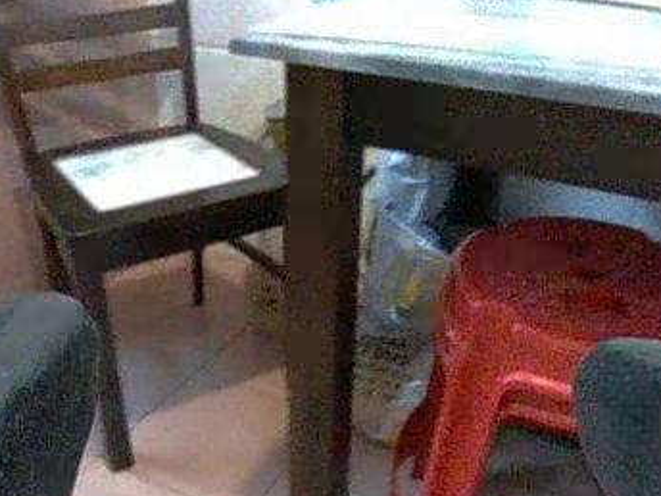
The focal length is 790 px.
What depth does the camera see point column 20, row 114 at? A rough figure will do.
about 48 in
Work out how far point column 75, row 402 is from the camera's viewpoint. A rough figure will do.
about 4 in
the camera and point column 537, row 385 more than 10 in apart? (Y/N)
Y
